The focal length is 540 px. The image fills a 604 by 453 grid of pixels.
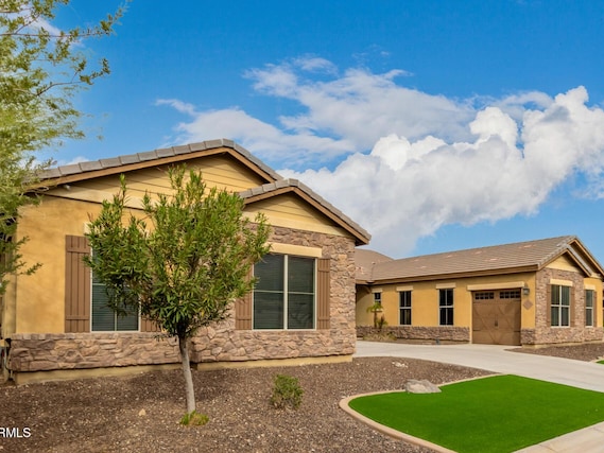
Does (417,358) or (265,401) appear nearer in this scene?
(265,401)

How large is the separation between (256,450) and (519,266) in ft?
58.3

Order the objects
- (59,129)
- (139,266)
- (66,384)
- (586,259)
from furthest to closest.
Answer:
(586,259), (66,384), (59,129), (139,266)

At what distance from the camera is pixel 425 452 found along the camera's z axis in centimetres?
776

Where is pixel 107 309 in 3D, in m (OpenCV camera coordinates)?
(-4.12, 1.75, 11.36)

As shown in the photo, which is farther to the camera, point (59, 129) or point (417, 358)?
point (417, 358)

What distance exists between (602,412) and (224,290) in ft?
26.4

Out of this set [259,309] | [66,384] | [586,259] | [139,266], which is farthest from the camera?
[586,259]

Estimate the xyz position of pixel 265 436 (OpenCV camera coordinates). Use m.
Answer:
(-0.52, 3.00, 7.69)

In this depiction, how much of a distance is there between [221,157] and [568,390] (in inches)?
401

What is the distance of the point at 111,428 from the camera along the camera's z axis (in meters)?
7.83

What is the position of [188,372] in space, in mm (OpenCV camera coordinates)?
(-1712, 2207, 8096)

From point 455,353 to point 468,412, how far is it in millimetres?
8815

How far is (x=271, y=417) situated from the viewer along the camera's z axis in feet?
28.3

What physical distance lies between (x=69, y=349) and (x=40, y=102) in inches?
231

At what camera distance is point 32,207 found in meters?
10.6

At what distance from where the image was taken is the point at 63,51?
6.11 meters

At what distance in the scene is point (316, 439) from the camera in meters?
7.80

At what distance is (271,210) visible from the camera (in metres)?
13.5

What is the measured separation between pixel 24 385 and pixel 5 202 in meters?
4.45

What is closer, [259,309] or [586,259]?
[259,309]

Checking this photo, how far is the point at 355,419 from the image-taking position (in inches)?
359

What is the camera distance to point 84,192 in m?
11.4
